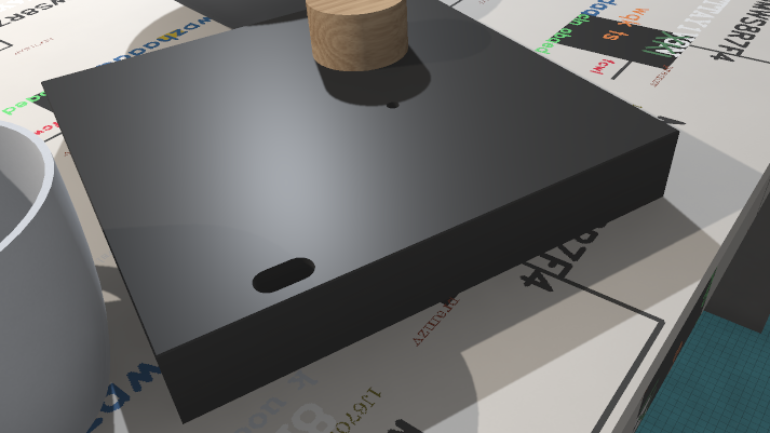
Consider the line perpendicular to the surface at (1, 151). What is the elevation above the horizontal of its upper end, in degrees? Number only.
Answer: 0
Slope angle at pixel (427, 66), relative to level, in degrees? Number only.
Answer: 0
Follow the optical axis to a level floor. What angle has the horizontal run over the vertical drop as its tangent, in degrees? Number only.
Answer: 51
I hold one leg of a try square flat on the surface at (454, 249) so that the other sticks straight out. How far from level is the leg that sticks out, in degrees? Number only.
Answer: 0
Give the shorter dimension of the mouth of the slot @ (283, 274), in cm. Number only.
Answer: 1.0
